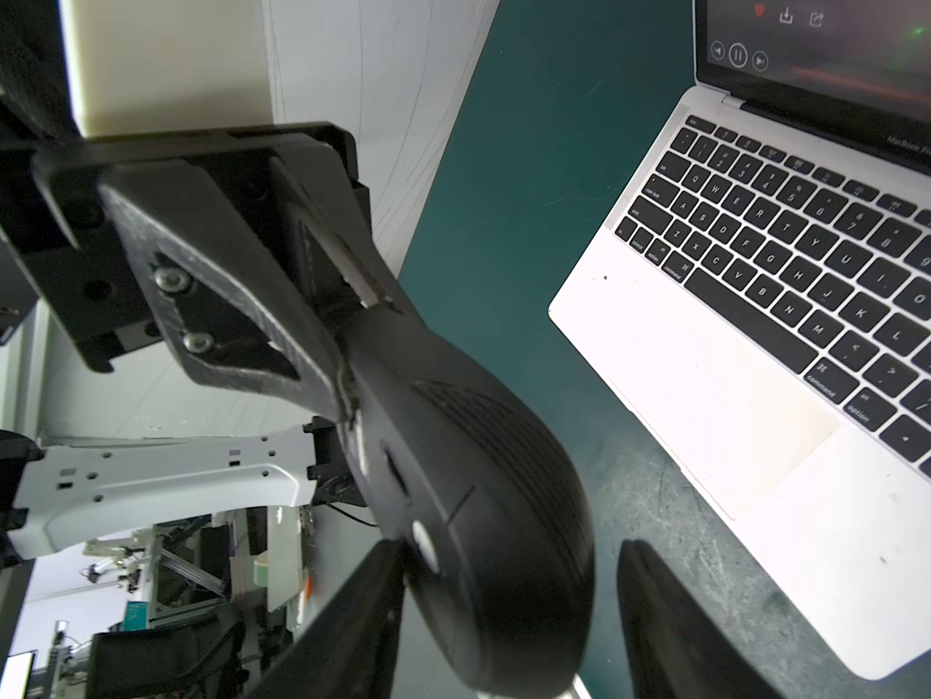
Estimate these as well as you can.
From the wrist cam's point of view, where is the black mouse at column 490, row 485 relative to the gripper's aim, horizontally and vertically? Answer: Left: 0.2 centimeters and up: 3.6 centimeters
